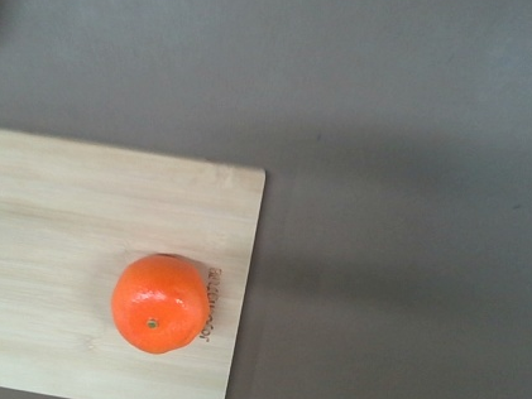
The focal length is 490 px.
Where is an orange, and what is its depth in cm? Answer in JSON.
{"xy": [159, 304], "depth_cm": 35.8}
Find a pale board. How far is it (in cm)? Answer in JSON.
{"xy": [44, 217], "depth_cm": 39.7}
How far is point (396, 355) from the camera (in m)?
0.438
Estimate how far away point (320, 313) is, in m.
0.427
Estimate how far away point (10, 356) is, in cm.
44.7
